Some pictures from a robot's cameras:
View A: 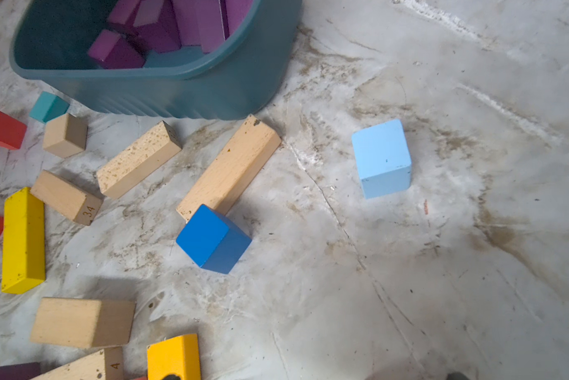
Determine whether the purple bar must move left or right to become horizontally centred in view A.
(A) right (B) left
A
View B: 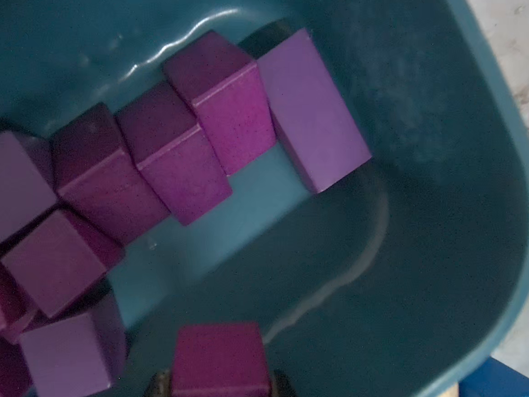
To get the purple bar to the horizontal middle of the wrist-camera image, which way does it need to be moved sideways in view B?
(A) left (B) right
B
